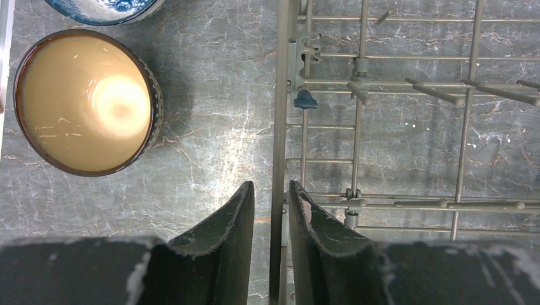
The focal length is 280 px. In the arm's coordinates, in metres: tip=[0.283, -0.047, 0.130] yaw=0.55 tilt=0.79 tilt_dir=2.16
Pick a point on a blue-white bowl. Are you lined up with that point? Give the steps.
Blue-white bowl: at (90, 12)
Going straight down, the gripper lands at: (270, 187)
Gap right in the image ≈ -0.149 m
Gap up in the image ≈ 0.126 m
Image right, in the arm's axes = (cos(yaw), sin(yaw)) = (cos(0.55), sin(0.55)) = (0.853, 0.523)
Image up, in the arm's axes = (-sin(yaw), cos(yaw)) = (-0.523, 0.853)
Move = gap right × image right + gap up × image up = -0.149 × (0.853, 0.523) + 0.126 × (-0.523, 0.853) = (-0.193, 0.030) m
Target = tip + move = (0.283, -0.047) + (-0.193, 0.030) = (0.090, -0.017) m
Length of the move = √((-0.193)² + 0.030²) = 0.195 m
Lined up (within 0.02 m)? 0.195 ≥ 0.02, so no
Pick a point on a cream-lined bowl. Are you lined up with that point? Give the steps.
Cream-lined bowl: at (88, 101)
Going straight down, the gripper lands at: (270, 187)
Gap right in the image ≈ -0.171 m
Gap up in the image ≈ 0.058 m
Image right, in the arm's axes = (cos(yaw), sin(yaw)) = (cos(0.55), sin(0.55)) = (0.853, 0.523)
Image up, in the arm's axes = (-sin(yaw), cos(yaw)) = (-0.523, 0.853)
Move = gap right × image right + gap up × image up = -0.171 × (0.853, 0.523) + 0.058 × (-0.523, 0.853) = (-0.176, -0.040) m
Target = tip + move = (0.283, -0.047) + (-0.176, -0.040) = (0.107, -0.087) m
Length of the move = √((-0.176)² + (-0.040)²) = 0.180 m
Lined up (within 0.02 m)? 0.180 ≥ 0.02, so no
